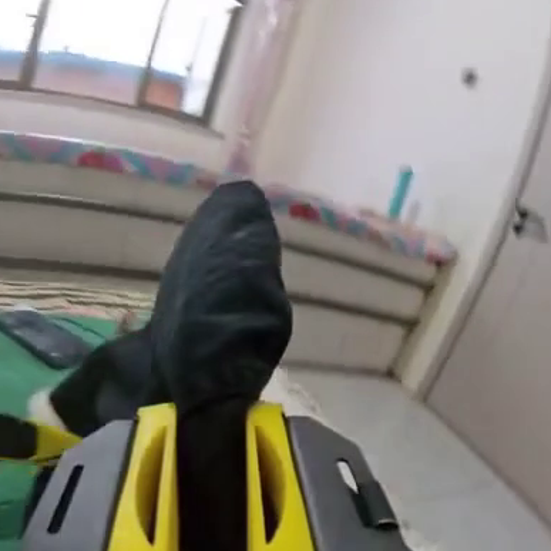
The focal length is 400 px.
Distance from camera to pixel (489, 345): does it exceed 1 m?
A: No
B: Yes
B
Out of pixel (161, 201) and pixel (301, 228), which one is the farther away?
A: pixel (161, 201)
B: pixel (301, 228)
B
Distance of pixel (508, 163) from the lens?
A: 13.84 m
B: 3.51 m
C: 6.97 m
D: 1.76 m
D
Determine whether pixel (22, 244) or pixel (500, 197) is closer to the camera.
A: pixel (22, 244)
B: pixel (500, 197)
A
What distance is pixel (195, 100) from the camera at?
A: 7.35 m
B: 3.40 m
B
